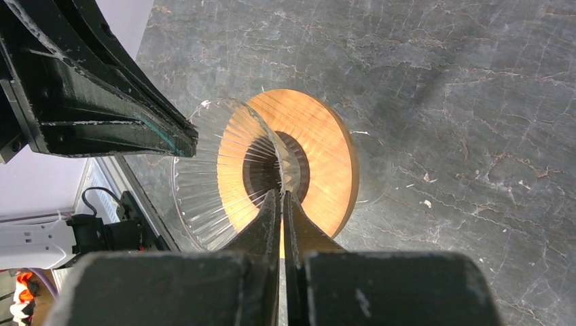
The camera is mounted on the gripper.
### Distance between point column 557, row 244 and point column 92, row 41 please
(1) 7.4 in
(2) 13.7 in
(2) 13.7 in

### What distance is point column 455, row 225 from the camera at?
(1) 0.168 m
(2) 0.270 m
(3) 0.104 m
(2) 0.270 m

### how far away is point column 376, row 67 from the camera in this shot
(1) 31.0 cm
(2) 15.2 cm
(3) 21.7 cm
(1) 31.0 cm

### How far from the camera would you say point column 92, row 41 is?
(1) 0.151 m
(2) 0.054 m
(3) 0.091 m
(1) 0.151 m

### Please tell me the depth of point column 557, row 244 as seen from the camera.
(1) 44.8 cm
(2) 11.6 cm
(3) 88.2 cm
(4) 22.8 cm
(4) 22.8 cm

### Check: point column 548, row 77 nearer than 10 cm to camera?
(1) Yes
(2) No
(2) No

